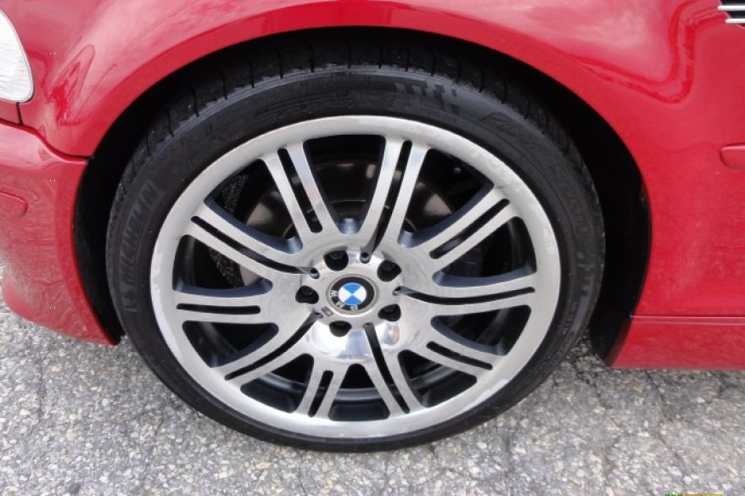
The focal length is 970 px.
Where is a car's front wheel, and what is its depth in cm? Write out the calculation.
Position in the image: (355, 249)
Opposite edges: (108, 249), (602, 246)
Span in the image = √((602 − 108)² + (249 − 246)²) = 494 px
Actual span ≈ 66.9 cm
Distance from the camera = focal length × actual span ÷ span in the image = 970 × 66.9 ÷ 494 = 131.4 cm
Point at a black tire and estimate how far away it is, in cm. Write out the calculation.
Position in the image: (353, 93)
Opposite edges: (120, 186), (590, 183)
Span in the image = √((590 − 120)² + (186 − 183)²) = 470 px
Actual span ≈ 59.0 cm
Distance from the camera = focal length × actual span ÷ span in the image = 970 × 59.0 ÷ 470 = 121.8 cm
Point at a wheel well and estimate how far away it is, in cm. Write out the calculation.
Position in the image: (553, 97)
Opposite edges: (92, 158), (640, 188)
Span in the image = √((640 − 92)² + (188 − 158)²) = 549 px
Actual span ≈ 74.9 cm
Distance from the camera = focal length × actual span ÷ span in the image = 970 × 74.9 ÷ 549 = 132.3 cm
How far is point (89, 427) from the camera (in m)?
1.513
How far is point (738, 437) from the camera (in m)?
1.458
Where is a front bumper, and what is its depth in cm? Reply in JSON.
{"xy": [19, 207], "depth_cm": 133.1}
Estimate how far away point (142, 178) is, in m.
1.247
